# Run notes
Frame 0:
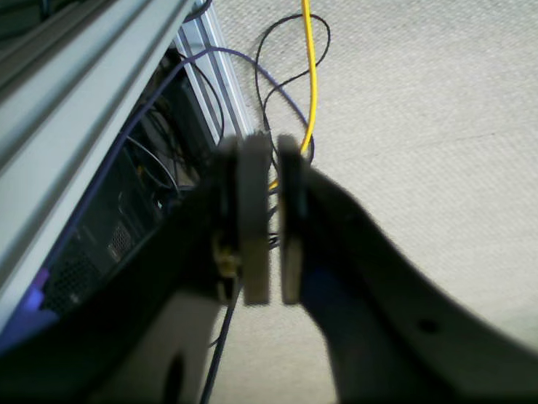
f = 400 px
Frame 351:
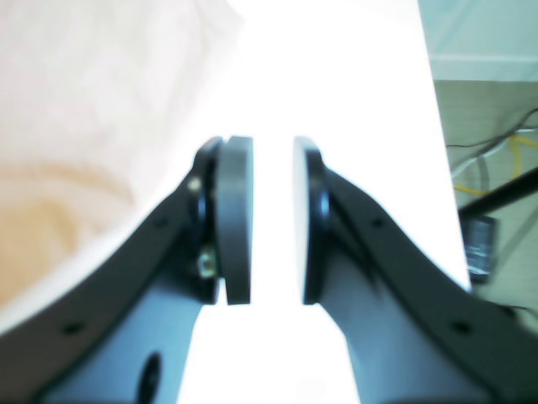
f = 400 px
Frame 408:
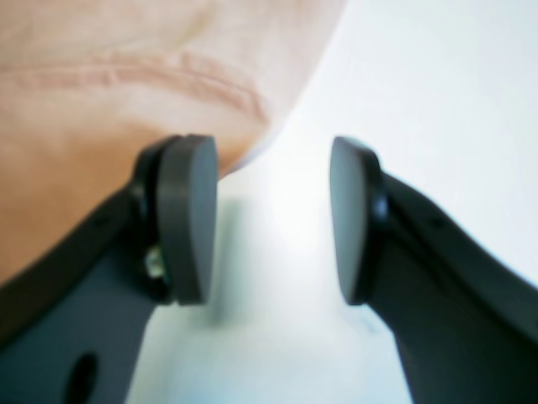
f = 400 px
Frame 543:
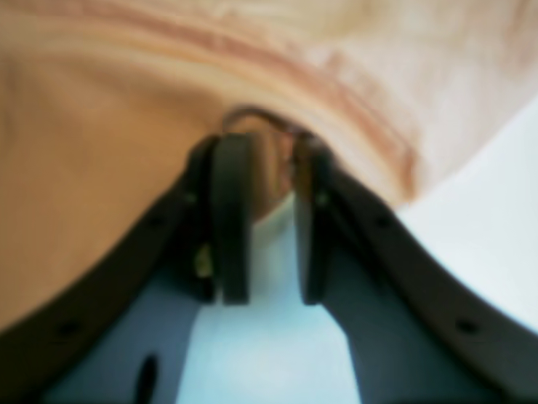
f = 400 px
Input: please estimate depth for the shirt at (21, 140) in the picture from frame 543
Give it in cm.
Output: 11.2
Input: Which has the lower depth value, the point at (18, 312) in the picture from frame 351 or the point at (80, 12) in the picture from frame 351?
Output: point at (18, 312) in the picture from frame 351
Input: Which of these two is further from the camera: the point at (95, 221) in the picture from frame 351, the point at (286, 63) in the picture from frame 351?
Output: point at (286, 63) in the picture from frame 351
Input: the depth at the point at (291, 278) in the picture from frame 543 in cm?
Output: 11.6
